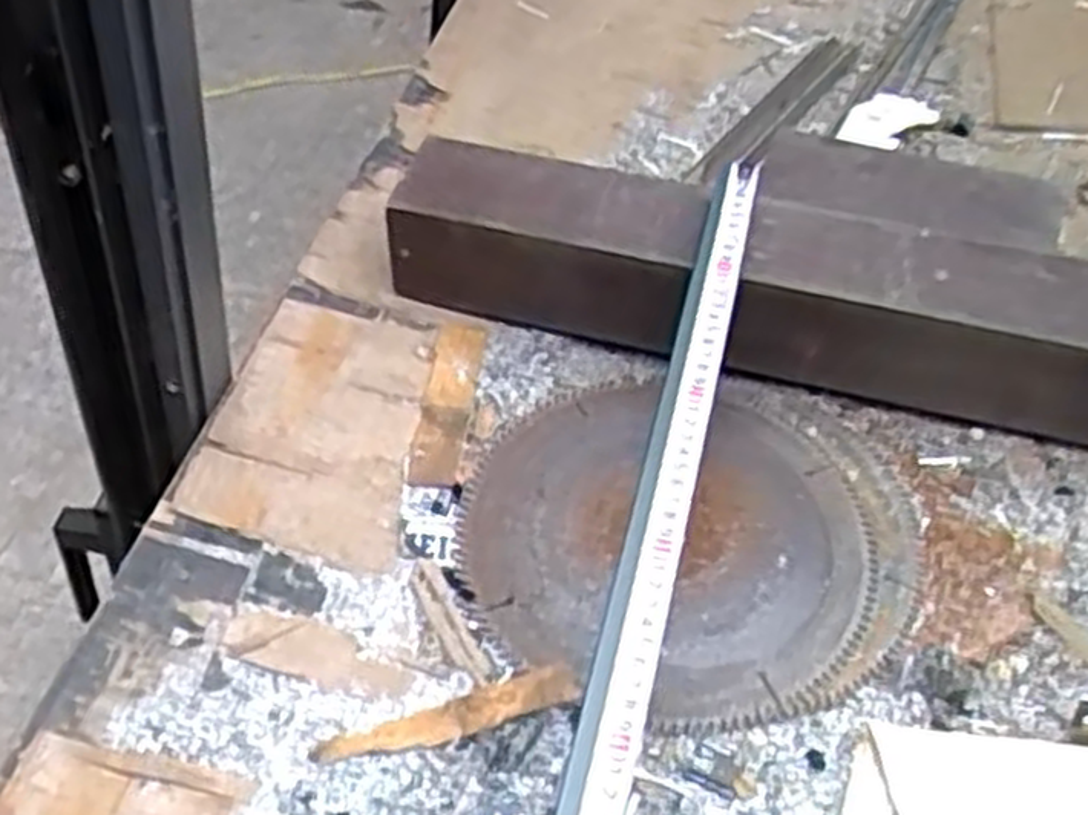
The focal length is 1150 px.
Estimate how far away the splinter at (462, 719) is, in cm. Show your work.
Edges: (316, 762), (575, 678)
Real size ≈ 14.3 cm
Size in pixels = √((575 − 316)² + (762 − 678)²) = 272 px
Depth = focal length × real size / size in pixels = 1150 × 14.3 / 272 = 60.5 cm
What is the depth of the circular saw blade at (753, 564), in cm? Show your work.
Edges: (458, 555), (923, 555)
Real size ≈ 27.7 cm
Size in pixels = 923 − 458 = 465 px
Depth = focal length × real size / size in pixels = 1150 × 27.7 / 465 = 68.5 cm
